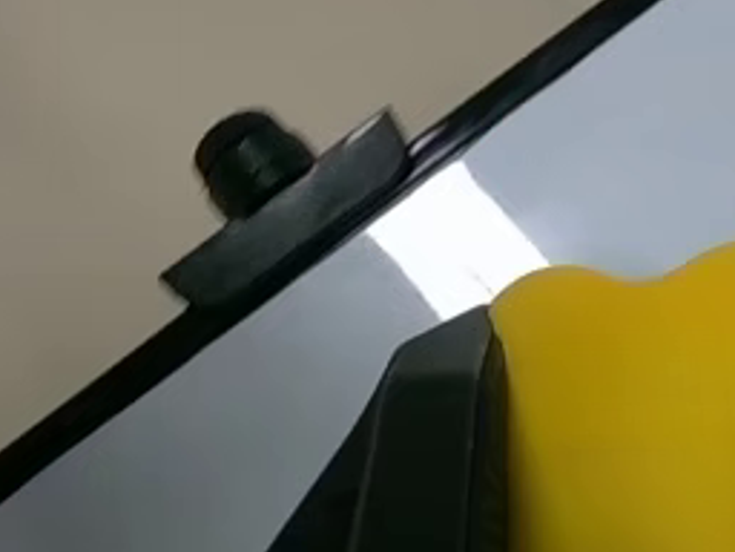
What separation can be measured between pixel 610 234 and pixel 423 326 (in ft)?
0.078

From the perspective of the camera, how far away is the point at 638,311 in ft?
0.305

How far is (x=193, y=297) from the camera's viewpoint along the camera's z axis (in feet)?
0.437

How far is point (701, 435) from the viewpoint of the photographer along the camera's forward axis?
0.087 meters

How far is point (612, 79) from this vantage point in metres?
0.135

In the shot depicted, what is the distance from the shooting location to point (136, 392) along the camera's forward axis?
132 millimetres

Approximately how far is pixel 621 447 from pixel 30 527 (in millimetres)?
70

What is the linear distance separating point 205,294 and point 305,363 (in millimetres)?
14

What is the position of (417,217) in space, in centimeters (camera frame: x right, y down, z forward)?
(0.6, -0.7, 13.4)

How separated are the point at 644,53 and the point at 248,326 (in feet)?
0.189

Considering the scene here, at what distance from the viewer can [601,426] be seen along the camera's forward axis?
89 millimetres

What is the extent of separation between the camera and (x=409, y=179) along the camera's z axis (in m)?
0.136

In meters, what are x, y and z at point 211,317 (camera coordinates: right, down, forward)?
(-0.017, 0.005, 0.134)

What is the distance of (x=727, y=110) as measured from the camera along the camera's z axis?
0.131 meters

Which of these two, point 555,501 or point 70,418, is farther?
point 70,418

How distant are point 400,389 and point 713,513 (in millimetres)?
26

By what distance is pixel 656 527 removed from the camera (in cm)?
8.5

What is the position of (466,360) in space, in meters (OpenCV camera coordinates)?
(0.008, 0.007, 0.088)
